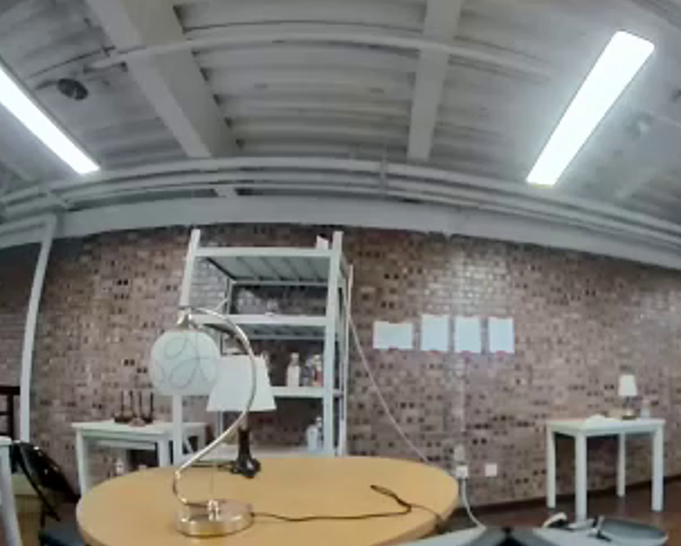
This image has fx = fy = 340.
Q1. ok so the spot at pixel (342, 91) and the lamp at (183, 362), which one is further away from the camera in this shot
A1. spot at pixel (342, 91)

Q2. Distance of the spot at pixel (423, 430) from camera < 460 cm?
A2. yes

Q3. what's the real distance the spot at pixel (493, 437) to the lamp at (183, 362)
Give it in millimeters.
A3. 2178

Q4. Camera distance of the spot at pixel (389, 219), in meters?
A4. 2.655

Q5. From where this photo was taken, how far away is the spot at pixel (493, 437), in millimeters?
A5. 2006

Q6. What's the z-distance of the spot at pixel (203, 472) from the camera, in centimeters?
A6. 92.2

